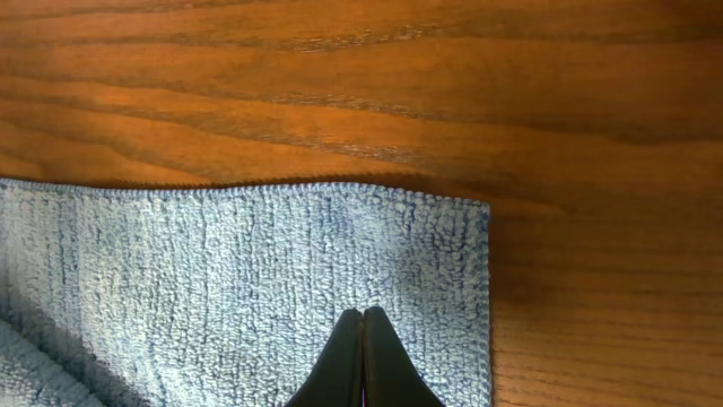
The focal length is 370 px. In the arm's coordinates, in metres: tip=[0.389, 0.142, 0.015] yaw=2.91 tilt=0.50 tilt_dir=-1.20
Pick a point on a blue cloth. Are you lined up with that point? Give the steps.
Blue cloth: pixel (179, 292)
Where the gripper would land: (378, 310)
Offset right in the picture ≈ -0.079 m
Offset up in the picture ≈ -0.002 m
Picture right, in the arm's axes = (cos(yaw), sin(yaw)) = (cos(2.91), sin(2.91)) = (-0.973, 0.230)
Picture up, in the arm's axes = (-sin(yaw), cos(yaw)) = (-0.230, -0.973)
Move = offset right · picture right + offset up · picture up = -0.079 · (-0.973, 0.230) + (-0.002) · (-0.230, -0.973) = (0.077, -0.016) m
New position = tip + move = (0.389, 0.142) + (0.077, -0.016) = (0.466, 0.126) m
Length of the move = √(0.077² + (-0.016)²) = 0.079 m
Lined up (within 0.02 m)? 0.079 ≥ 0.02, so no
